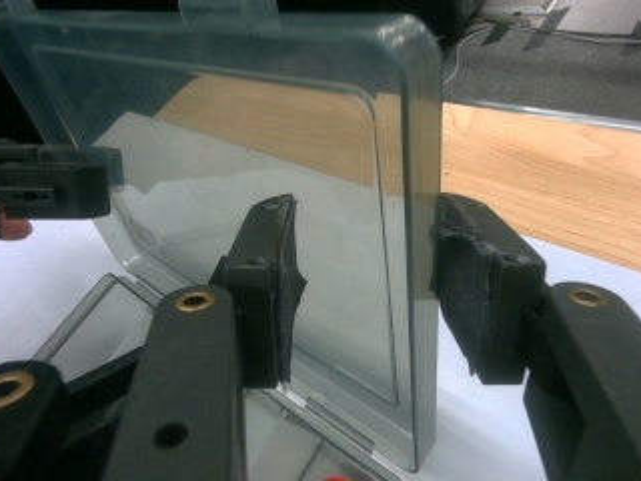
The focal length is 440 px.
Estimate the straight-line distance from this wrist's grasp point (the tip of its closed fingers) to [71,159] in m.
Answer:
0.19

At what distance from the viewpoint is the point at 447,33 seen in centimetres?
139.2

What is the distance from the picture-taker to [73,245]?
354mm

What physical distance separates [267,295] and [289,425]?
112 mm

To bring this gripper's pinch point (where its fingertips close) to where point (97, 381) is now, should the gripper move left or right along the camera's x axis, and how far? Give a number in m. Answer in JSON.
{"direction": "left", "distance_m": 0.047}

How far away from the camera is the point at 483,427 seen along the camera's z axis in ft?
0.57

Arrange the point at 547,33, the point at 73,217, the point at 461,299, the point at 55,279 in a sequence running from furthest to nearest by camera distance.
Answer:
the point at 547,33, the point at 55,279, the point at 73,217, the point at 461,299

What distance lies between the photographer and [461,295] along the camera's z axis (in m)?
0.09

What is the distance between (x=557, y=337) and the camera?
0.215 feet

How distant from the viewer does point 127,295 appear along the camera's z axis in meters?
0.25

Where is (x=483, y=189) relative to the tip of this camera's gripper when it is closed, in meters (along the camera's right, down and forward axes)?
(0.087, -0.038, 0.150)

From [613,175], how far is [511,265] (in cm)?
21.1

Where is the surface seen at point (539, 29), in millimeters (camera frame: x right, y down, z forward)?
(686, -660, 1330)

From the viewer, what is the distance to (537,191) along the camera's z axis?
0.25 m

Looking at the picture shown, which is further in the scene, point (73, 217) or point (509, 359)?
point (73, 217)

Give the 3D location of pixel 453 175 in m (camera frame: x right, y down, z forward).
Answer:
(0.086, -0.042, 0.278)

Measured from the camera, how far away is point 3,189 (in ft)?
0.58

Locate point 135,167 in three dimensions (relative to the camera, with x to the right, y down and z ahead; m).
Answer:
(-0.088, -0.035, 0.208)

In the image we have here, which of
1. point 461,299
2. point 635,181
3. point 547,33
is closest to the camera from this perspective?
point 461,299

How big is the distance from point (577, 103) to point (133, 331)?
1.23m

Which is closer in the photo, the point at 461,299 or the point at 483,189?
the point at 461,299

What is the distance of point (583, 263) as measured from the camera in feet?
0.63

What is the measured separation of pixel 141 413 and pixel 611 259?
0.23m

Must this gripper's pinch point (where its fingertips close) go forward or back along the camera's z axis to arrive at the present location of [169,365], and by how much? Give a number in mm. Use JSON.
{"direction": "back", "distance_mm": 53}

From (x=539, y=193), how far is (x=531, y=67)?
1215 millimetres

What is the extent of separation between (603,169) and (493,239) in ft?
0.68

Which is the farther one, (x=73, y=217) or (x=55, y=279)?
(x=55, y=279)
